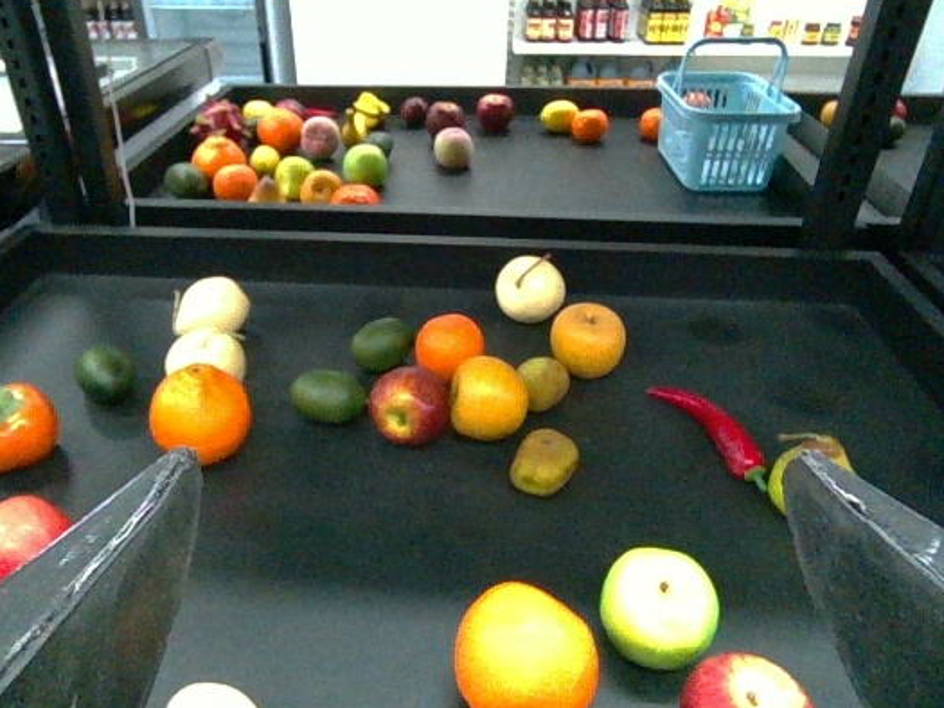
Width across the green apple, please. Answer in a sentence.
A grasp on the green apple requires a jaw opening of about 3.3 in.
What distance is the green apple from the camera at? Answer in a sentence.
Along the camera's viewing axis, the green apple is 19.8 in out.
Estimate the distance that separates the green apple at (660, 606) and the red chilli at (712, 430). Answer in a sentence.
The straight-line distance between the green apple and the red chilli is 11.1 in.
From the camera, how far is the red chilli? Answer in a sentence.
The red chilli is at a depth of 29.0 in.
